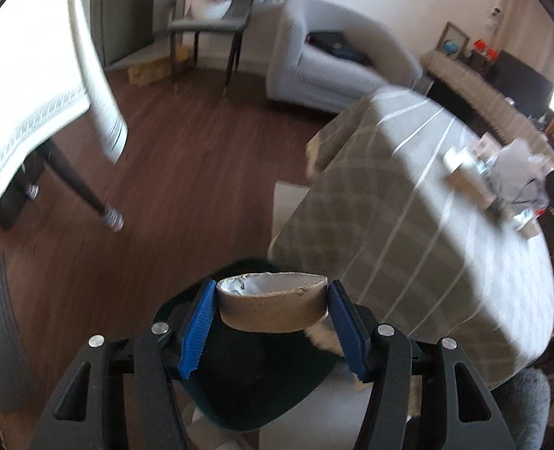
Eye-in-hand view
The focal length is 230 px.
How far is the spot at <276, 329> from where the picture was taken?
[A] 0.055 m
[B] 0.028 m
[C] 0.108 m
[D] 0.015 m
C
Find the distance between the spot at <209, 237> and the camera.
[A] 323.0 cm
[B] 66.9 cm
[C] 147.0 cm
B
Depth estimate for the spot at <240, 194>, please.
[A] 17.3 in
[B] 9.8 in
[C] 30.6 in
C
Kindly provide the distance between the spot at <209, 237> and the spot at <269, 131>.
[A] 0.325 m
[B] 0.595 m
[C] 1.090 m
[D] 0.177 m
B
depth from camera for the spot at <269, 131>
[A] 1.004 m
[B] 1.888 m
A
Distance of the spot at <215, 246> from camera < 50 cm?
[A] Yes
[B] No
B
